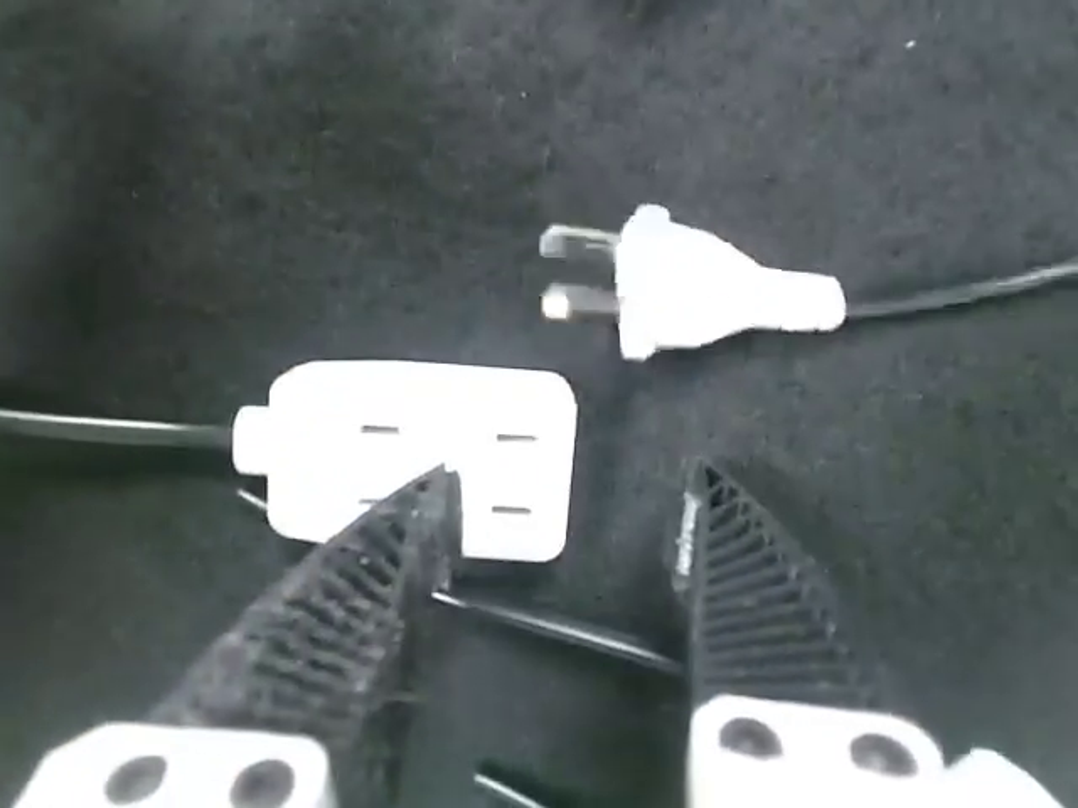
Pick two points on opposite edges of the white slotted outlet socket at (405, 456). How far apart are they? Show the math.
Real size: about 6.1 cm
Edge pixels: (234, 443), (572, 469)
Size in the image = sqrt((572 - 234)^2 + (469 - 443)^2) = 339 px
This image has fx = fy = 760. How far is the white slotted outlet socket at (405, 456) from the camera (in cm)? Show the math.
Depth = focal length * real size / size in the image = 760 * 6.1 / 339 = 13.7 cm
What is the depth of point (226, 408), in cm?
14.2
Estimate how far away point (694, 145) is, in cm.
13.7
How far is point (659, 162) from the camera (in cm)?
13.7
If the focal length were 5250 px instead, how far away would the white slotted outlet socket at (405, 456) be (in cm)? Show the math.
Depth = focal length * real size / size in the image = 5250 * 6.1 / 339 = 94.5 cm
